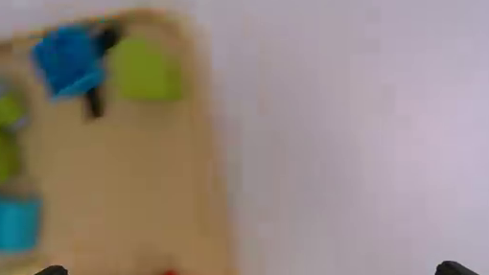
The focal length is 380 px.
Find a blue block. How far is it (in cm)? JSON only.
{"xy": [66, 57], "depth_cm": 21.0}
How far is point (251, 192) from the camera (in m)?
0.23
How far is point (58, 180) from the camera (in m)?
0.25
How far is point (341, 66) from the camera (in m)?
0.22
